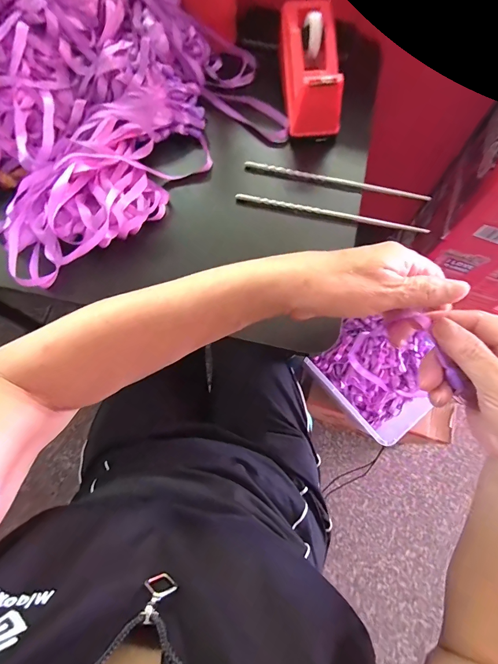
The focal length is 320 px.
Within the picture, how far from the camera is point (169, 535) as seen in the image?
0.249 m

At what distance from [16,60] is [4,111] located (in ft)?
0.179

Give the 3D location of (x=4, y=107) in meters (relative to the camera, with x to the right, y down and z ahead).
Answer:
(-0.279, -0.255, 0.377)

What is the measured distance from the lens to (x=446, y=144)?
63.8 cm

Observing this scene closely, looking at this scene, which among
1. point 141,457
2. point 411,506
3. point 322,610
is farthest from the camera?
point 411,506

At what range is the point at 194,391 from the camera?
525 millimetres

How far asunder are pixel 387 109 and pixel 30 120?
0.607 m

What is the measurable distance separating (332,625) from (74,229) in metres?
0.416

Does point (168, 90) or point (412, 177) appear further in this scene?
point (412, 177)

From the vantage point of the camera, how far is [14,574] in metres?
0.188

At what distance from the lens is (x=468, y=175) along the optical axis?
0.568m

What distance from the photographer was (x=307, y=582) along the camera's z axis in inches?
9.82

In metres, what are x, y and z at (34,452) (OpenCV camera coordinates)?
(-0.175, 0.099, 0.267)

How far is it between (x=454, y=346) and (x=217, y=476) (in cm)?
30.2

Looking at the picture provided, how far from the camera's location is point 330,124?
1.316ft

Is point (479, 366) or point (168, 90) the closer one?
point (479, 366)

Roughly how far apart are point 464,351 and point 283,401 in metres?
0.364

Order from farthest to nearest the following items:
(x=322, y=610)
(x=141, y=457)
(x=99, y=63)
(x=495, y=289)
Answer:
(x=495, y=289)
(x=141, y=457)
(x=99, y=63)
(x=322, y=610)

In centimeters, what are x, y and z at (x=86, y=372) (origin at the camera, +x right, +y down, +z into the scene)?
(-12.4, 3.1, 24.8)

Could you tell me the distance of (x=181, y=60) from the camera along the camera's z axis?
42.8 centimetres

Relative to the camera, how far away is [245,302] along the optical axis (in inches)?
8.78

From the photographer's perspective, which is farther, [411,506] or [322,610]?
[411,506]

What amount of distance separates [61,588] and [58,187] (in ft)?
1.131
